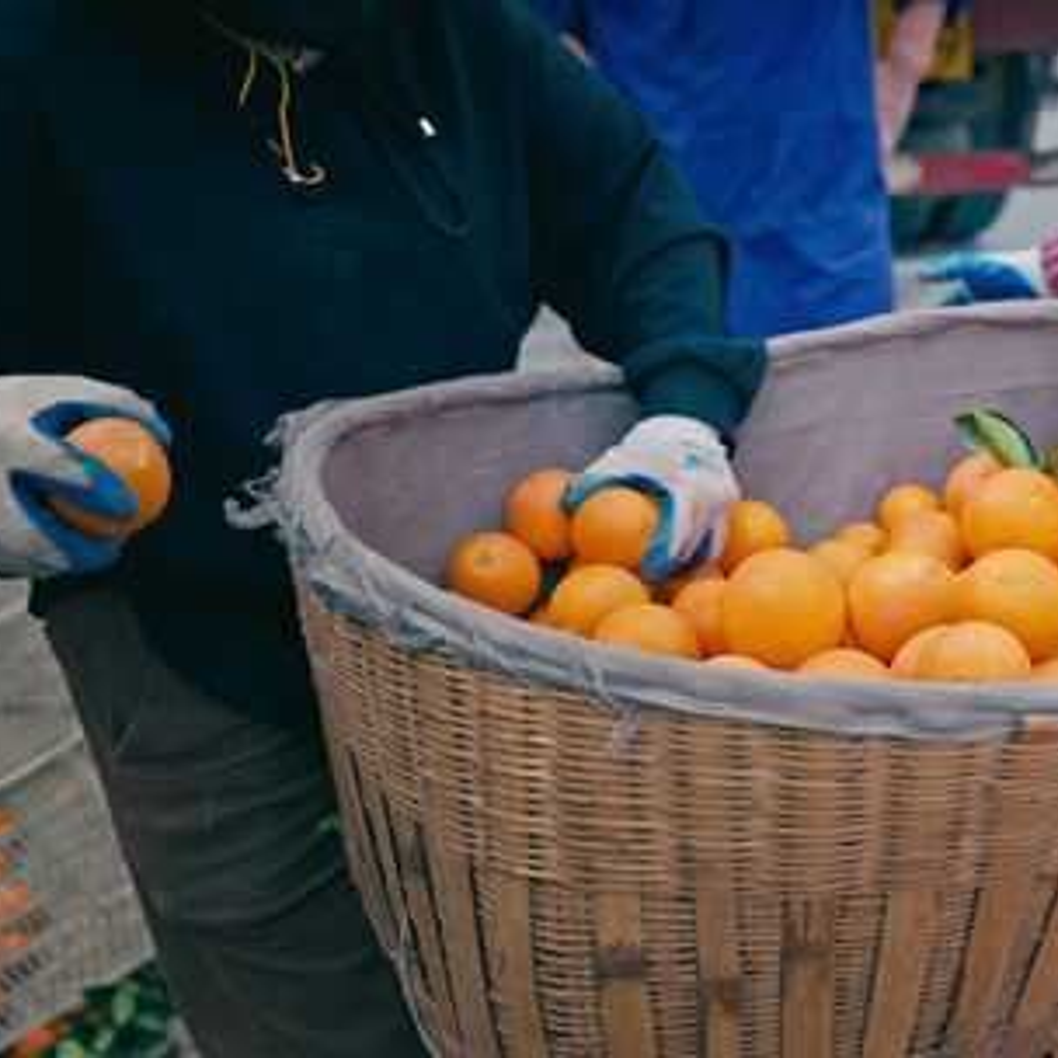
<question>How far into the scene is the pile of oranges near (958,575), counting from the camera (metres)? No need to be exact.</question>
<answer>Maybe 1.85m.</answer>
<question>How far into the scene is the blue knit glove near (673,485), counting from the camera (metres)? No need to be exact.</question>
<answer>Maybe 1.87m.</answer>
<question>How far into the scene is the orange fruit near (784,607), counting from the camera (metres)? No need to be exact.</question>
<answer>Maybe 1.77m.</answer>
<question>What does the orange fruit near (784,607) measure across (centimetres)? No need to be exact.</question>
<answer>Maybe 8cm.</answer>
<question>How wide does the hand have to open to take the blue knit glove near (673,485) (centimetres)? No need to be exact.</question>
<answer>11cm wide.</answer>
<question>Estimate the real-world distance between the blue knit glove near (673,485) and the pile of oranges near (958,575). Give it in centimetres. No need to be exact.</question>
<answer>Looks like 21cm.</answer>
